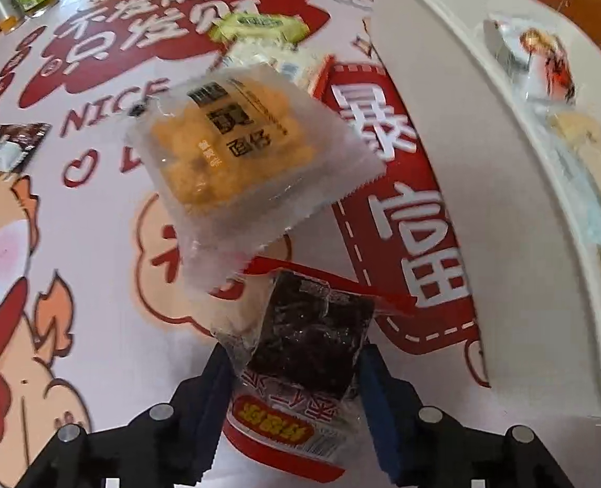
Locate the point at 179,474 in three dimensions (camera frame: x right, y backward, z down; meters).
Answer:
(-0.029, -0.059, 0.055)

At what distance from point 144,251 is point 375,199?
0.125 m

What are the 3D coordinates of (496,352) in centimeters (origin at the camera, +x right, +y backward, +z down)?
(9.4, -12.6, 4.9)

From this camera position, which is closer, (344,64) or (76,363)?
(76,363)

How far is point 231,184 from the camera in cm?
12.6

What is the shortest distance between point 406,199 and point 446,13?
0.351ft

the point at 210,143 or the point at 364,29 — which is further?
the point at 364,29

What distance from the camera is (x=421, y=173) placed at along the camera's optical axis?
181 millimetres

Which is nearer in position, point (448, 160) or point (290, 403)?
point (290, 403)

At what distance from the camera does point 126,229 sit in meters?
0.156

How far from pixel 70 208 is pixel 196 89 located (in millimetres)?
105

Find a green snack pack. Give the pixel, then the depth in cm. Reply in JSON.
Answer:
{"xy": [260, 29], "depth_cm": 21.1}

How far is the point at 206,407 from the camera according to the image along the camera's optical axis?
0.080 meters

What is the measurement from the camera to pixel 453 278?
6.14 inches

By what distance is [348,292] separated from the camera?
4.74 inches

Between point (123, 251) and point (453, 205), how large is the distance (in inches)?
6.95

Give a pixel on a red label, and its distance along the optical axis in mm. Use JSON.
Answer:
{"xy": [285, 425], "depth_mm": 107}

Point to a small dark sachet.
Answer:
(16, 141)

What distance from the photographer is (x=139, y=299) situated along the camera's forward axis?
5.57 inches

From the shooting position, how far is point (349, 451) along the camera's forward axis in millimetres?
113
